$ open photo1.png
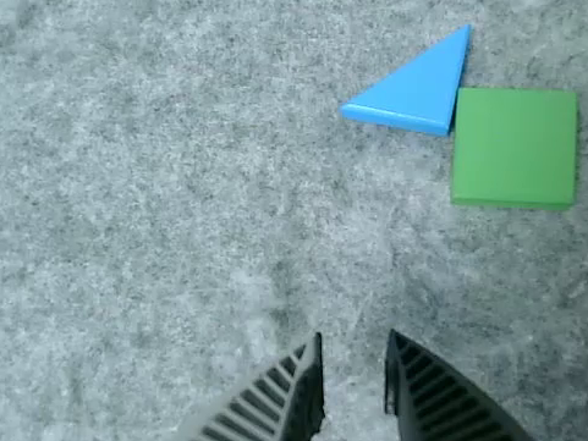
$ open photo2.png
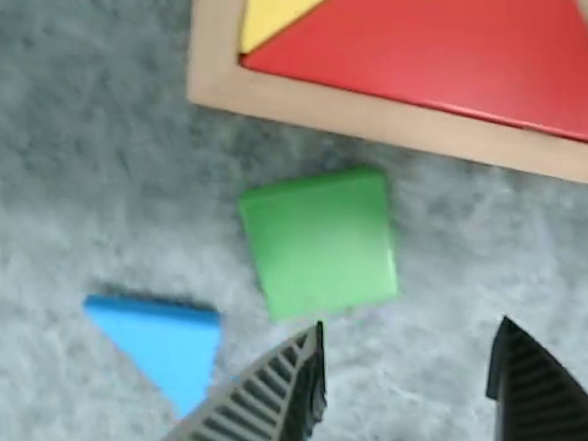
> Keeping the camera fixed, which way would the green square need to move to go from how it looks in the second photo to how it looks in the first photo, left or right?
Right.
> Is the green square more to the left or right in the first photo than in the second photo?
Right.
